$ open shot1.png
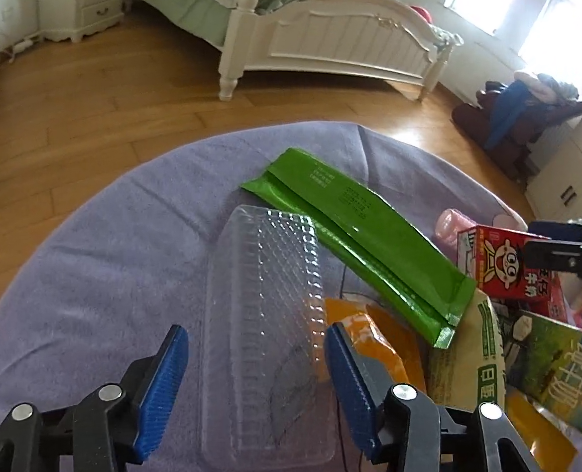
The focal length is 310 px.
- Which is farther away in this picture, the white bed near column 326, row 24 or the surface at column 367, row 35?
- The surface at column 367, row 35.
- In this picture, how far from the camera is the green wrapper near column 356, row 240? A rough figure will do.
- 18 centimeters.
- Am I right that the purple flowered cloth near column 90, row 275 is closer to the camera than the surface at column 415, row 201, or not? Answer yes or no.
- Yes.
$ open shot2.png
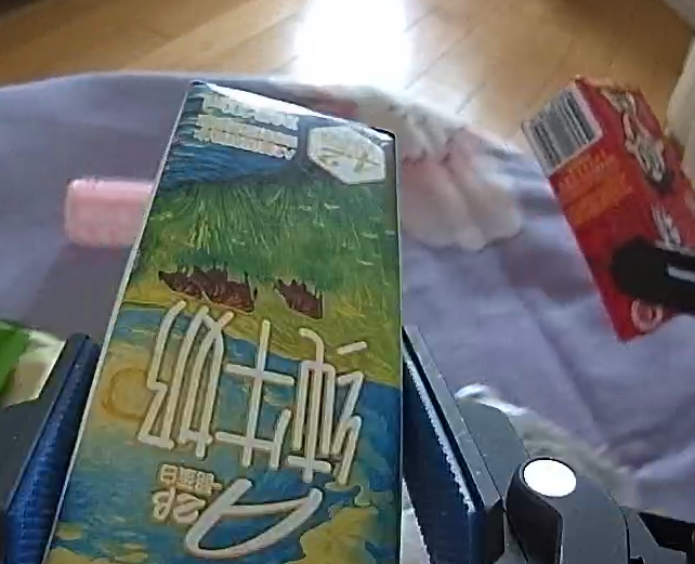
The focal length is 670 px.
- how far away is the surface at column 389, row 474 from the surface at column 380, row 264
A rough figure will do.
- 4 centimeters.
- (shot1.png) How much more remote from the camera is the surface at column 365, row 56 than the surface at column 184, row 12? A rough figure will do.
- 27 centimeters.
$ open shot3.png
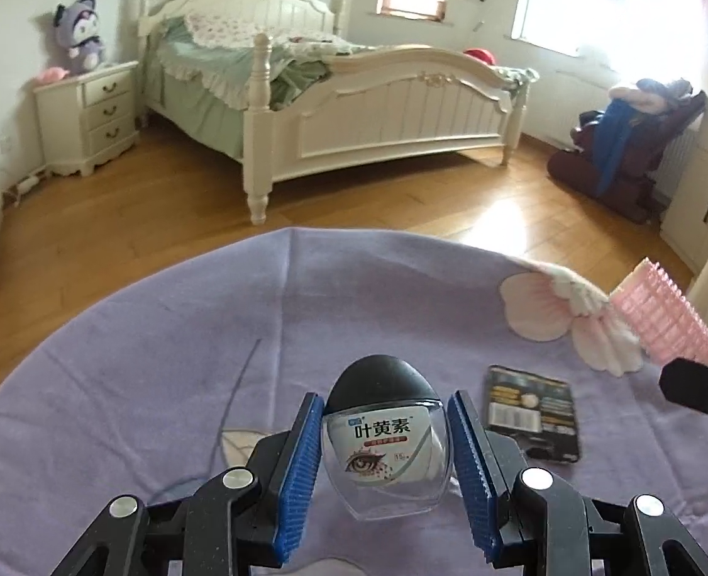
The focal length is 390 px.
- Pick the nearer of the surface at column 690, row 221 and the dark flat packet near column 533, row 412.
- The dark flat packet near column 533, row 412.
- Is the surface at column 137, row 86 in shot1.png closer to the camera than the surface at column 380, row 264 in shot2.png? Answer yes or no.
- No.
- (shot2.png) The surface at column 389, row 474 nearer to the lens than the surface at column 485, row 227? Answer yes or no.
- Yes.
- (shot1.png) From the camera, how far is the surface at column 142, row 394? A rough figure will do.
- 7 centimeters.
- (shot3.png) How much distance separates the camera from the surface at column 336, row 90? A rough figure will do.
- 133 centimeters.
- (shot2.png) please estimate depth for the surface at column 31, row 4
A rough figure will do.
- 139 centimeters.
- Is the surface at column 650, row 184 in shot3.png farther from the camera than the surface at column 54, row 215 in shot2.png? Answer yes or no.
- Yes.
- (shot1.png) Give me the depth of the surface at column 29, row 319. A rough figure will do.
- 10 centimeters.
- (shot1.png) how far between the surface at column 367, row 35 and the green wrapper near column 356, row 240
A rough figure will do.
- 171 centimeters.
